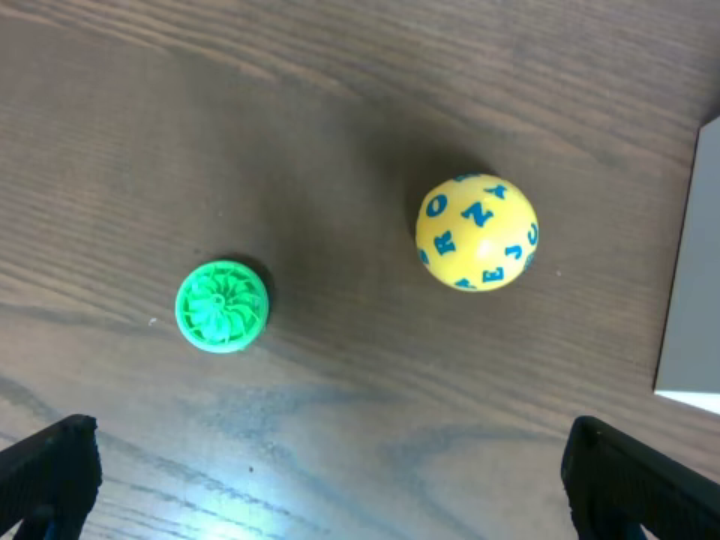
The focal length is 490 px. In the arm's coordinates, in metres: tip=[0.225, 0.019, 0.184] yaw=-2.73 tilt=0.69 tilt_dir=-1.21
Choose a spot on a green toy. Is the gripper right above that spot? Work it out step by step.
Green toy: pixel (222, 302)
Where the gripper would land: (307, 405)
Error right in the picture ≈ -0.048 m
Error up in the picture ≈ 0.056 m
Picture right, in the arm's axes = (cos(yaw), sin(yaw)) = (cos(-2.73), sin(-2.73)) = (-0.916, -0.400)
Picture up, in the arm's axes = (-sin(yaw), cos(yaw)) = (0.400, -0.916)
Move = error right × picture right + error up × picture up = -0.048 × (-0.916, -0.400) + 0.056 × (0.400, -0.916) = (0.066, -0.032) m
New position = tip + move = (0.225, 0.019) + (0.066, -0.032) = (0.291, -0.013) m
Length of the move = √(0.066² + (-0.032)²) = 0.073 m
Lined up (within 0.02 m)? 0.073 ≥ 0.02, so no
